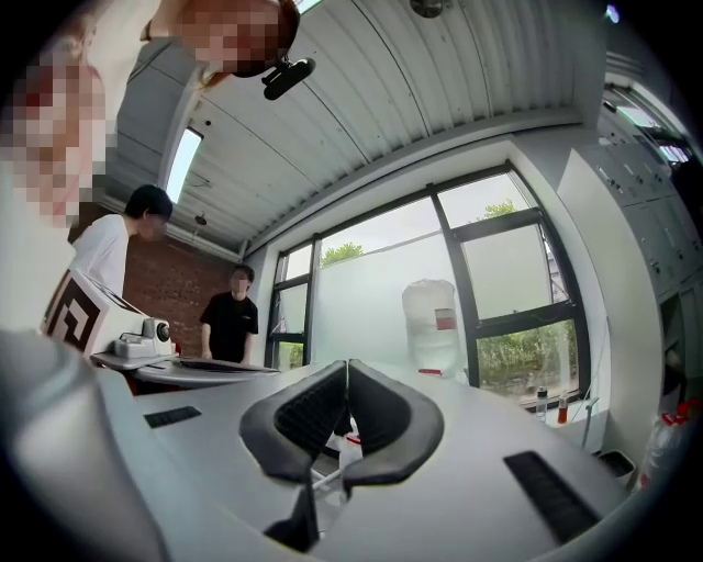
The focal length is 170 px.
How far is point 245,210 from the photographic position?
226.4 cm

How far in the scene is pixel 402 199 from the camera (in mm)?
1844

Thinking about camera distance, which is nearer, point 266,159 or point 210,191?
point 266,159

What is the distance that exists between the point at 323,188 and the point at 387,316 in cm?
182.4

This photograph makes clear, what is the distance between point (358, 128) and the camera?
1352mm

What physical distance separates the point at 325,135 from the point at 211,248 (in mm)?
2733

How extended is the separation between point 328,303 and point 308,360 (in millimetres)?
727

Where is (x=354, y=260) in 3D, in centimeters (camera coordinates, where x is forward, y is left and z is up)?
(200.1, -2.5, 21.9)

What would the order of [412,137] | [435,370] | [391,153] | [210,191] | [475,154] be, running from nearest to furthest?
[435,370] → [475,154] → [412,137] → [391,153] → [210,191]

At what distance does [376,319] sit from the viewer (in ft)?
5.286

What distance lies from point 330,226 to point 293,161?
99.5 cm

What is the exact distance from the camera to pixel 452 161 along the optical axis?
1.343m

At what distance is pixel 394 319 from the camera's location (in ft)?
4.948

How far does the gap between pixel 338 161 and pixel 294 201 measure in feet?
2.951

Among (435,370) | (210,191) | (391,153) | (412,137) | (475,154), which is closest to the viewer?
(435,370)

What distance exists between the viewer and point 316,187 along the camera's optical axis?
2.048 metres

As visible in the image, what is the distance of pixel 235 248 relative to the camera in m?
3.218

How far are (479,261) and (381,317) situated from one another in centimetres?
103.7

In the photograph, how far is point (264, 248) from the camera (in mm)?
2801

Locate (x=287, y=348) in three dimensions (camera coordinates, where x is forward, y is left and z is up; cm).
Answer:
(221.1, 94.0, -101.3)

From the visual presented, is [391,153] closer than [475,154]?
No

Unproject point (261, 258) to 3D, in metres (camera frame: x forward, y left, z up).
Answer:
(2.707, 1.589, 0.357)

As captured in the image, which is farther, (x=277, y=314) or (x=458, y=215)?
(x=277, y=314)
